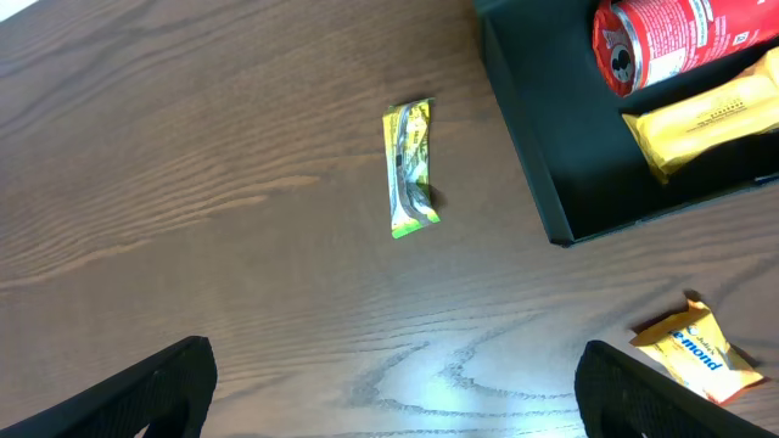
Is the left half of the image free of the yellow snack packet at (685, 342)?
a: no
b: yes
Answer: b
In a horizontally flipped copy of this image, which side of the green packet at (407, 117) would the yellow snack packet at (685, 342) be on, left or right?
a: left
b: right
Answer: a
For a loop over y counting down from height-1 in top-left-origin pixel coordinates, which is reached first, the green packet at (407, 117) or the yellow snack packet at (685, 342)?
a: the yellow snack packet
b: the green packet
Answer: a
